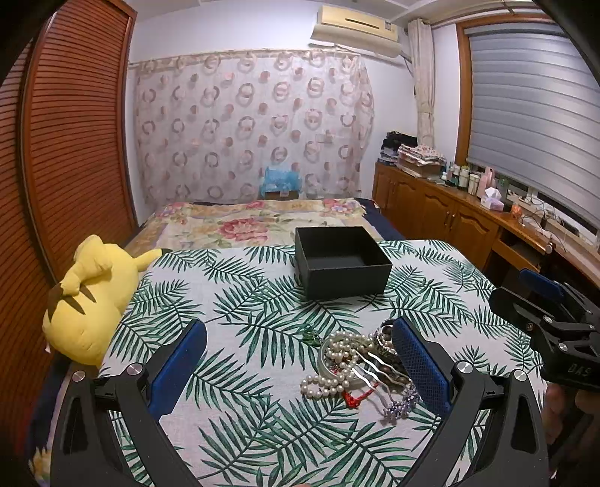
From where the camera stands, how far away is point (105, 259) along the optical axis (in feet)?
1.531

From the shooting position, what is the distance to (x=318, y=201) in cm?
153.9

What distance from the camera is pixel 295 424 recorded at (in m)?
0.178

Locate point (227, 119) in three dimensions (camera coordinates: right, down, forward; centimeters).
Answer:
(-63.9, -120.6, 171.8)

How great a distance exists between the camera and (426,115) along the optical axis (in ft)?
5.337

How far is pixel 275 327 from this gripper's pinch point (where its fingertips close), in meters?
0.168

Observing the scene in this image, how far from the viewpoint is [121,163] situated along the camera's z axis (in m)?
0.909

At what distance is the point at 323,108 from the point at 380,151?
75.0cm

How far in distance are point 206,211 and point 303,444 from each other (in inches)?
55.06

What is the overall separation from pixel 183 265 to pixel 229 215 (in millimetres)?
998

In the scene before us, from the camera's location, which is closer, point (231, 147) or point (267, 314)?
point (267, 314)

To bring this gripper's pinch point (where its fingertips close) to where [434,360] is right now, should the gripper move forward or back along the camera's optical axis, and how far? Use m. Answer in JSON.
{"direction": "back", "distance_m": 0.061}

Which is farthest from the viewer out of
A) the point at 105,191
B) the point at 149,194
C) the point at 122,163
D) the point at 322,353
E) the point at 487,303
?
the point at 149,194

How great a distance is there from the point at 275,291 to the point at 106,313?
0.473 m

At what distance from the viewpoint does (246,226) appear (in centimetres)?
121.0

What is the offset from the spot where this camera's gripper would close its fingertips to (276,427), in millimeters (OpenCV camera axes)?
(-22, 129, 44)

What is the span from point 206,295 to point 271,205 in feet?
3.926

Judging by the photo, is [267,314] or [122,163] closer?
[267,314]

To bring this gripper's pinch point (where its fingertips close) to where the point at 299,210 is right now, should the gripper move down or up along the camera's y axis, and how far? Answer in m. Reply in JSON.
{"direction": "up", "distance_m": 0.314}

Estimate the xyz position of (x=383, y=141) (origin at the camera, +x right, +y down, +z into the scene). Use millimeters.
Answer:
(855, -1159, 2042)

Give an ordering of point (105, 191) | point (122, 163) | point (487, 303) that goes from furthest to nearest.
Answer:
point (122, 163) → point (105, 191) → point (487, 303)

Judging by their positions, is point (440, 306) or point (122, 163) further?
point (122, 163)

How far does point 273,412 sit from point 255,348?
0.084 m

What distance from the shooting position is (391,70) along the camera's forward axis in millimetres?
1654

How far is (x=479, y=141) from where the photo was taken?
1285 millimetres

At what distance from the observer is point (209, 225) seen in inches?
48.12

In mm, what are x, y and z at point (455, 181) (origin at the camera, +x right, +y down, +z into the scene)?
(1250, -593, 1488)
